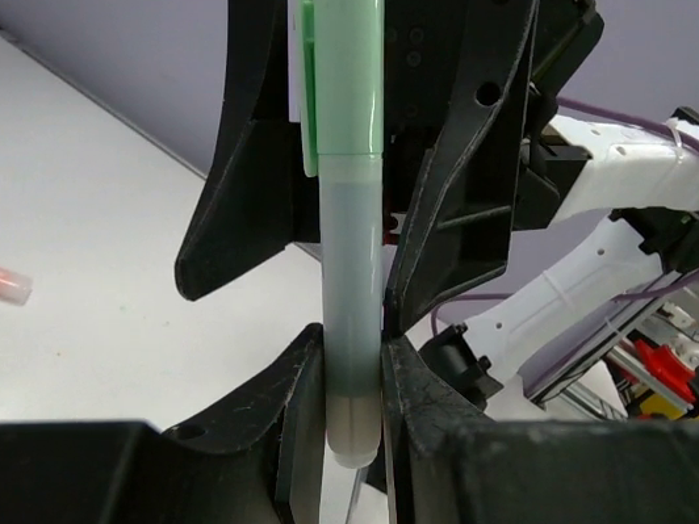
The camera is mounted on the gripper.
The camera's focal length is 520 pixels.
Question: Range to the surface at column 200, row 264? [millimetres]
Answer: 157

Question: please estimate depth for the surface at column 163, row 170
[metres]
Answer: 0.723

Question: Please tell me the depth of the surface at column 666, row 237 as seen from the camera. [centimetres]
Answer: 43.7

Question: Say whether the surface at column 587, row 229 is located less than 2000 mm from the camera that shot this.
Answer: yes

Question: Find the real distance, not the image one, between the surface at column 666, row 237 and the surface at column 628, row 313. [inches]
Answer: 15.1

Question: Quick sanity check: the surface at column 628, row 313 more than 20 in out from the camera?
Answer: yes

